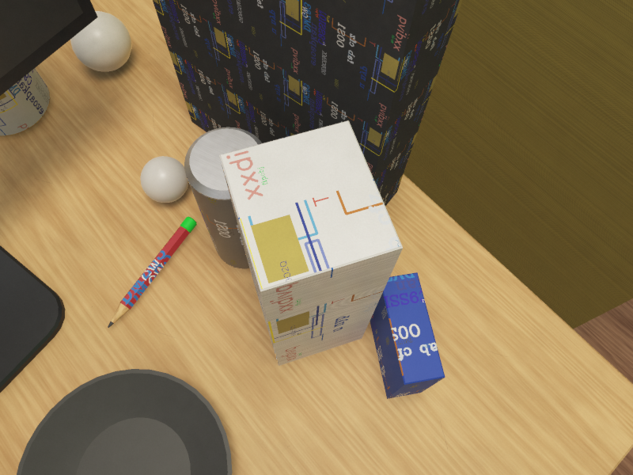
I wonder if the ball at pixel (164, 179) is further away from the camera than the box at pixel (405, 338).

Yes

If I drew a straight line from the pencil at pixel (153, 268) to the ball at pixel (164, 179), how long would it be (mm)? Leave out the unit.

74

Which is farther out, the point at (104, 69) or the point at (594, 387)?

point at (104, 69)

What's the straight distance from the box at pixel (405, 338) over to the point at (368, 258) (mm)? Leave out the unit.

121

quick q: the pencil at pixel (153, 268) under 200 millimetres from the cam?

No

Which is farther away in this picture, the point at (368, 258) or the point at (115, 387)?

point at (115, 387)

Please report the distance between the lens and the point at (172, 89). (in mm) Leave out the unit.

520

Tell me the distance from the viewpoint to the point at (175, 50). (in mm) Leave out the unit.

410

